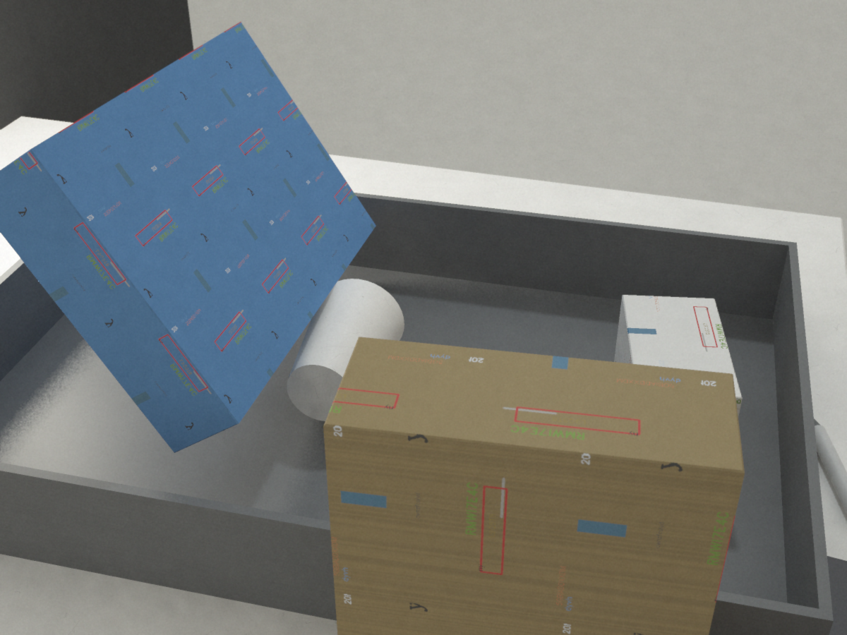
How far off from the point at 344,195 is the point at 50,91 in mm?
614

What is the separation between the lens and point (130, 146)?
2.189 feet

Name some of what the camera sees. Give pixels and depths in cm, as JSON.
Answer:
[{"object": "cup", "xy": [338, 340], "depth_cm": 75.8}]

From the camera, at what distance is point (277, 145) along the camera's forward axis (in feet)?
2.700

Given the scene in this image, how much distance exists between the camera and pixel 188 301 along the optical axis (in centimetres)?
65.5

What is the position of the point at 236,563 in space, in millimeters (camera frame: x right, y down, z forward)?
(-111, 146, 625)

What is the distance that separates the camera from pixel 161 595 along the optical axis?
649 millimetres

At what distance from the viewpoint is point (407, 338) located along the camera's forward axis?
2.864 ft

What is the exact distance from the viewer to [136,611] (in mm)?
638

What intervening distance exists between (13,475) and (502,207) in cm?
58.6

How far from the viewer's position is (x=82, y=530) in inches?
25.32

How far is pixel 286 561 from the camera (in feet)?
2.013

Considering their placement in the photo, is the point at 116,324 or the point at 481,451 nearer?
the point at 481,451

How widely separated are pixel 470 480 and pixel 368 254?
54.9 cm

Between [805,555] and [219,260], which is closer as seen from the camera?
[805,555]

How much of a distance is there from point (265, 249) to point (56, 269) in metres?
0.165

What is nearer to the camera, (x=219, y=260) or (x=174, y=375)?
(x=174, y=375)

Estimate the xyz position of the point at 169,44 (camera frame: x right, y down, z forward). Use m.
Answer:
(-0.380, -0.410, 1.583)
